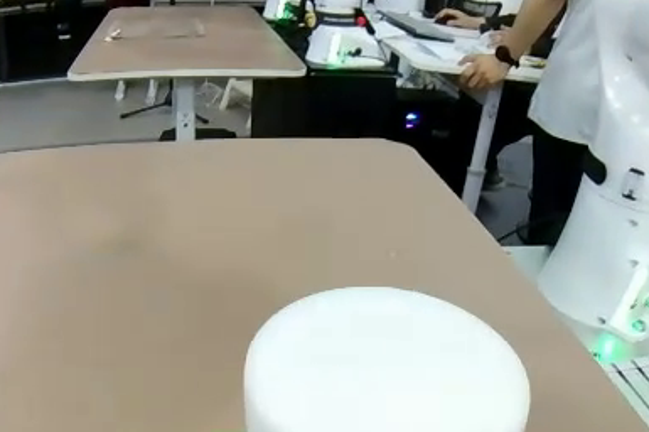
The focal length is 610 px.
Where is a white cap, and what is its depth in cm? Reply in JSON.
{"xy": [386, 397], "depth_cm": 10.9}
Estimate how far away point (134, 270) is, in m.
0.433
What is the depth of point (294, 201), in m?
0.550
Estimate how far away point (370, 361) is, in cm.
11.8
